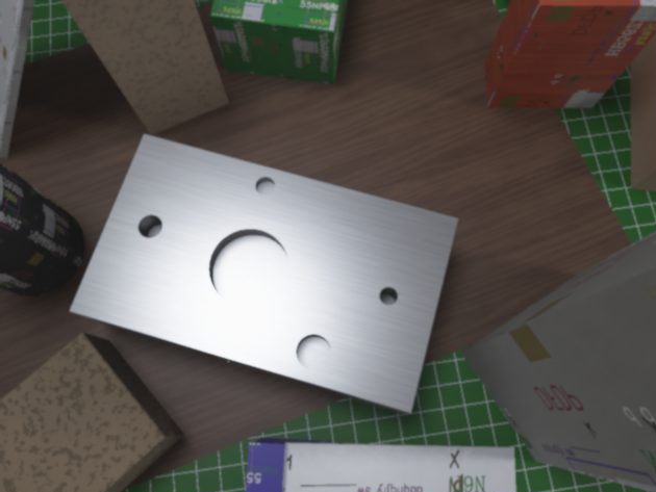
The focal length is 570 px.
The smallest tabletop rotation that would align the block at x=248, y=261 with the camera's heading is 72 deg.
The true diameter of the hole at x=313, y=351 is 20 mm.
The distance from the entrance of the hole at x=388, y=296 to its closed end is 21 mm.
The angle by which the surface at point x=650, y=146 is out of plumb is 0 deg.
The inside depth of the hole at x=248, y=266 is 14 mm.
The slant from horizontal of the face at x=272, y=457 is 0 deg.
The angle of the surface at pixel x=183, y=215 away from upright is 90 deg.
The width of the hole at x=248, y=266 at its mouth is 48 mm.
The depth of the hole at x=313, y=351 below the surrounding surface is 13 mm.
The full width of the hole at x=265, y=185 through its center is 12 mm.
